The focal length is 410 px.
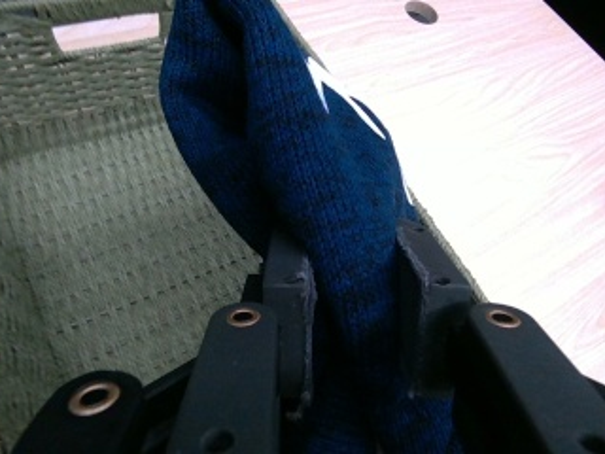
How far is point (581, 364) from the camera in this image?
0.379m

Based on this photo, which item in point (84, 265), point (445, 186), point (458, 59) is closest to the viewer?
point (84, 265)

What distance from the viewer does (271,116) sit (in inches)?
3.58

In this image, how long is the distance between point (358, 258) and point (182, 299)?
0.266 metres

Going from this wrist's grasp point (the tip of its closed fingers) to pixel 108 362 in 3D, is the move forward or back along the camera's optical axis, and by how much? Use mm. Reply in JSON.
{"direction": "forward", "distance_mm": 183}

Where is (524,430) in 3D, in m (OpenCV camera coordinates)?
(0.028, 0.025, 0.050)

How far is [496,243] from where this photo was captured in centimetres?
42.1

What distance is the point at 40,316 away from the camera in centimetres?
30.0

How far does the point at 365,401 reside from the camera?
0.091 metres

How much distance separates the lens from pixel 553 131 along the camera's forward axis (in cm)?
51.9

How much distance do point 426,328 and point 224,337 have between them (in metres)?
0.038

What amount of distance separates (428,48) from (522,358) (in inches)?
22.16

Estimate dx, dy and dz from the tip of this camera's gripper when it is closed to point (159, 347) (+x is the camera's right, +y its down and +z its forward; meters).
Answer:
(-0.119, 0.083, 0.195)

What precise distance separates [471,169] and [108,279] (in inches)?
15.14

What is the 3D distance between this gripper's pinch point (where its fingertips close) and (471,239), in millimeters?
343

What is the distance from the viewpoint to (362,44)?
1.696ft

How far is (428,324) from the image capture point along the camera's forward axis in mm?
78

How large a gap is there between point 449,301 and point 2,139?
1.340 feet

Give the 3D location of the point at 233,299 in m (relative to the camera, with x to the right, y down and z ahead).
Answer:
(-0.056, 0.060, 0.336)

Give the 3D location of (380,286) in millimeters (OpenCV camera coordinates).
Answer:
(17, 13, 90)

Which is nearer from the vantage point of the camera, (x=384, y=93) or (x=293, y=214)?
(x=293, y=214)

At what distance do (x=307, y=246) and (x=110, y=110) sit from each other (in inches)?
14.56

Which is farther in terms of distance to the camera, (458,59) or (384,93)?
(458,59)

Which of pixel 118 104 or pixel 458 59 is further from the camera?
pixel 458 59

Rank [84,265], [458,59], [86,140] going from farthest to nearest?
[458,59] > [86,140] > [84,265]

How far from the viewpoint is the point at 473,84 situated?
0.527m

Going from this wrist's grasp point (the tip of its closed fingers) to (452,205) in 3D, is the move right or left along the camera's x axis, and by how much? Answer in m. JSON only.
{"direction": "right", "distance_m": 0.146}
